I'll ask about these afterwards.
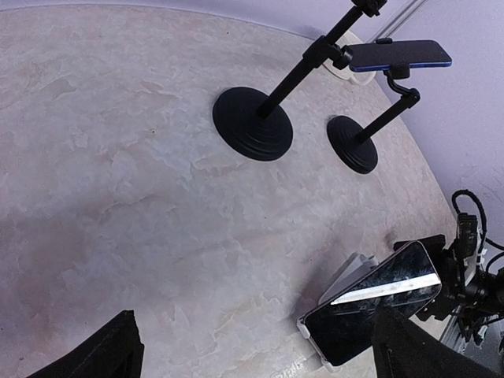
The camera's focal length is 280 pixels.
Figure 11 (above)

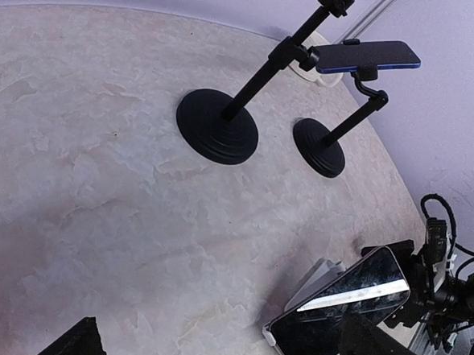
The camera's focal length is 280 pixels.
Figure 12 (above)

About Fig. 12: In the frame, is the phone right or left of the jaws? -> Right.
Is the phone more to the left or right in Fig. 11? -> Right.
